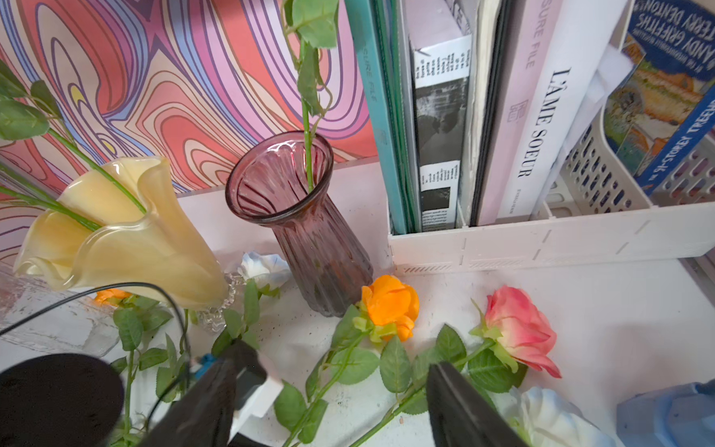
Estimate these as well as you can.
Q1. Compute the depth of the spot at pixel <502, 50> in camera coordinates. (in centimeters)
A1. 17.8cm.

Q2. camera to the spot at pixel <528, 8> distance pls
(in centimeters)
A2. 15.6cm.

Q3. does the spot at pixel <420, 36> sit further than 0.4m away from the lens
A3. No.

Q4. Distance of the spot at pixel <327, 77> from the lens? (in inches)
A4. 17.6in.

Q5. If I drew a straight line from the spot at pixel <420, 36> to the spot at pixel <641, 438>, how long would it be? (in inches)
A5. 13.5in.

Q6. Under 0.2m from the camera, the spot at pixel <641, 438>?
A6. No.

